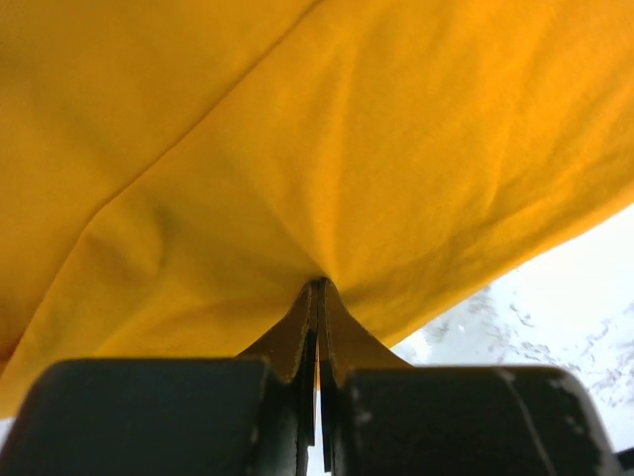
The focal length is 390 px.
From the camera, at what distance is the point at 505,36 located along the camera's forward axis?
108 millimetres

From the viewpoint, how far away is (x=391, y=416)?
0.102 ft

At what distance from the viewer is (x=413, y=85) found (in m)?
0.11

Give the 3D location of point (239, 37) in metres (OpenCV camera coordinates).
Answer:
(-0.022, -0.053, 0.102)

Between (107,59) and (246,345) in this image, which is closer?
(107,59)

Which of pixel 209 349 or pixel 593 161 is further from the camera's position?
pixel 209 349

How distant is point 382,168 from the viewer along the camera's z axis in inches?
4.87

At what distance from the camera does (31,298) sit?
0.444 feet

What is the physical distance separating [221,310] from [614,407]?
0.840 feet

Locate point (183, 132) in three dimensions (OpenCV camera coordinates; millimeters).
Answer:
(-41, -32, 114)

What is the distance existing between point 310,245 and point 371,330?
47mm

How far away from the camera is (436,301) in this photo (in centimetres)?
15.1

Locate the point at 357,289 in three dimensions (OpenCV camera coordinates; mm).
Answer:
(13, 19, 147)

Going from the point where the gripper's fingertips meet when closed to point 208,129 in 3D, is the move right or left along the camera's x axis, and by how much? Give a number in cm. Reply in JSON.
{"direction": "left", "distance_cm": 3.1}

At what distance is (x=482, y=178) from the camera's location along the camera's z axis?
0.13 m

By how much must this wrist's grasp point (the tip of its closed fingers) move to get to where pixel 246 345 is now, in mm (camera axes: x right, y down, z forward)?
(-28, 23, 2)

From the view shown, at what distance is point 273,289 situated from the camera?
0.14 metres

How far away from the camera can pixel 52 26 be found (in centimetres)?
9.5

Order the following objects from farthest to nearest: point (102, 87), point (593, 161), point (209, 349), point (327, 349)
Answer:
point (209, 349)
point (593, 161)
point (102, 87)
point (327, 349)

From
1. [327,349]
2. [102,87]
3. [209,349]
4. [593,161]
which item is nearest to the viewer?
[327,349]

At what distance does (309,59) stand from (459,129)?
5.0 centimetres

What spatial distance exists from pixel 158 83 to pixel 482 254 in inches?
4.76

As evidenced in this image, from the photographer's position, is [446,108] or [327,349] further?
[446,108]

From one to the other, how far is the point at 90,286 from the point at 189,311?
1.34 inches

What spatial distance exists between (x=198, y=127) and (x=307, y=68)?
1.40 inches

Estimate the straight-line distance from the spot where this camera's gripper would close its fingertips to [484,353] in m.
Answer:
0.10

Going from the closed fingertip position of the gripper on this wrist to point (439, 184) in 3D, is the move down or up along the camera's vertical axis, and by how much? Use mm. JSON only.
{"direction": "up", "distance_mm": 37}
